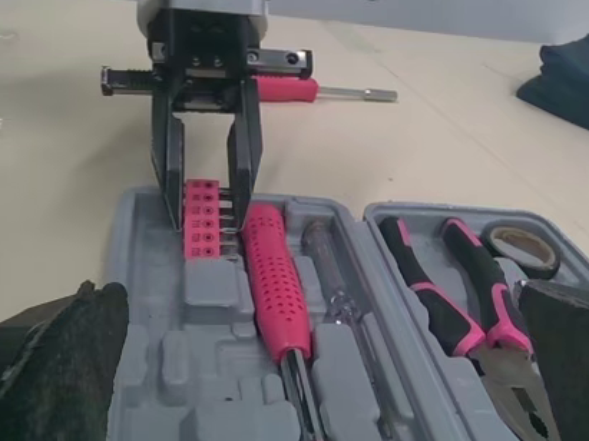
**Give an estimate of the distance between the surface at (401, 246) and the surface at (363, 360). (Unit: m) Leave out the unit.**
0.079

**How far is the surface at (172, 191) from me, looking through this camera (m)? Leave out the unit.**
0.261

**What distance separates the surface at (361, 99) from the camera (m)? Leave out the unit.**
0.531

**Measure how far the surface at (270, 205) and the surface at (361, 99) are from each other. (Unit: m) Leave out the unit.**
0.267

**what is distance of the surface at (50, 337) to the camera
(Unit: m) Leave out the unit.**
0.070

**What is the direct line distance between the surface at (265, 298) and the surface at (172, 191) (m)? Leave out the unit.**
0.068

